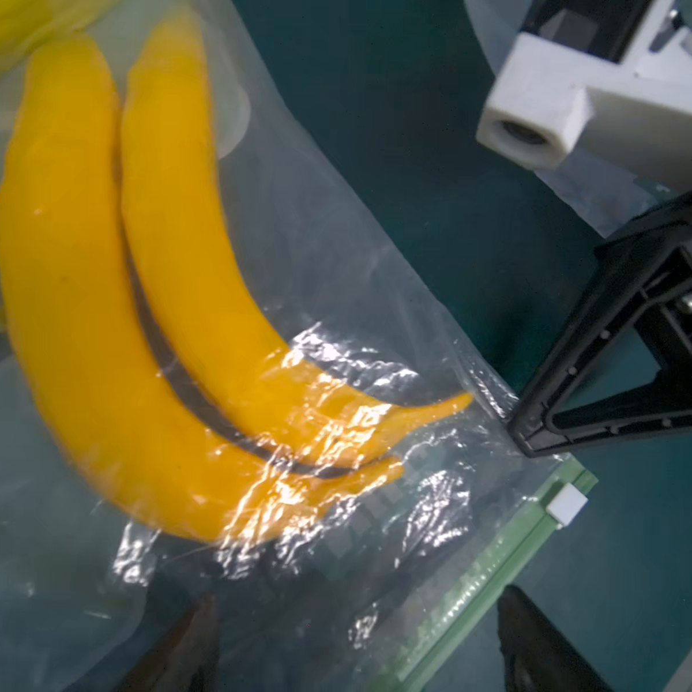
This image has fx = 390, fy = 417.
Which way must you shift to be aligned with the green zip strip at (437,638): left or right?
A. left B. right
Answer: B.
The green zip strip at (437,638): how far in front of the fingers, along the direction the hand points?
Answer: 1.7 centimeters
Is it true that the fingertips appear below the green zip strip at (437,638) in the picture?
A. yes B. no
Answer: B.
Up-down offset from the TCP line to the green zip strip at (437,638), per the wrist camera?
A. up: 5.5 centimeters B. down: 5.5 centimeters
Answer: B.
